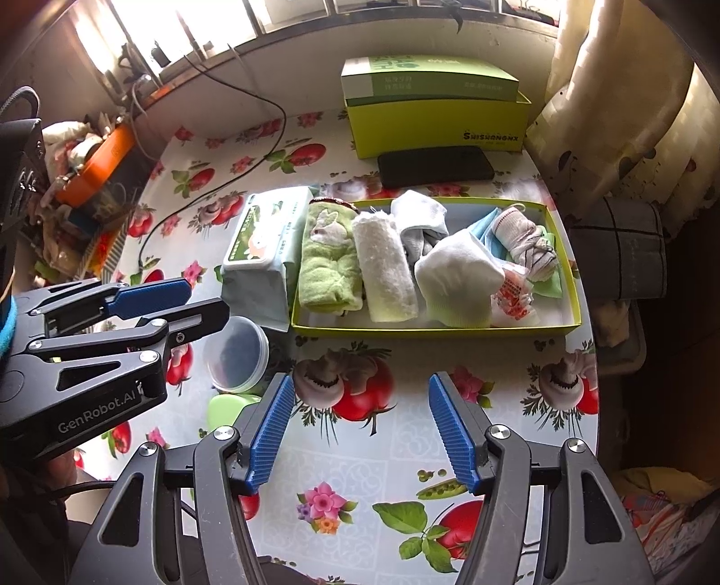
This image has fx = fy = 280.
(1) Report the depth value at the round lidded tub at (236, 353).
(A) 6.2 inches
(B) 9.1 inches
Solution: B
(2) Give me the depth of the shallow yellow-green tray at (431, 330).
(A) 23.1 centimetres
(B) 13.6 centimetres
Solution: A
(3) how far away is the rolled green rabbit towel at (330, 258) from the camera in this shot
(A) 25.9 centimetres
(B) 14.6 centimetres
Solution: A
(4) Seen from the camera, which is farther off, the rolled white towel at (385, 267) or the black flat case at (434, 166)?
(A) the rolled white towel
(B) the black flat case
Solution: B
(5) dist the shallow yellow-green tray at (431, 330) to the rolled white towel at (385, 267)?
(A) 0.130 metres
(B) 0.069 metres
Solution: B
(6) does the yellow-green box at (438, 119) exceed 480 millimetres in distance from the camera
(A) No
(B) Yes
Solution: A
